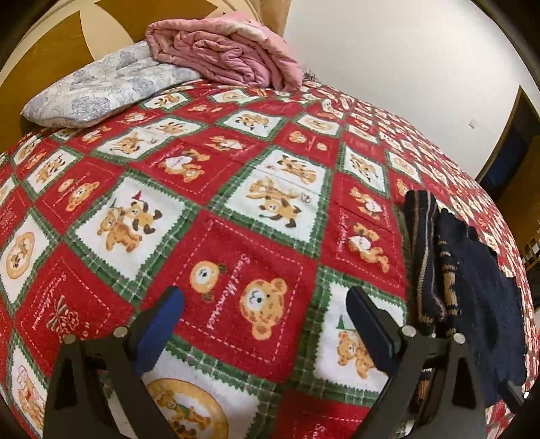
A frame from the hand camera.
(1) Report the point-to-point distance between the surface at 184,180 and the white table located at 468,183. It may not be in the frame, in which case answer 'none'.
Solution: none
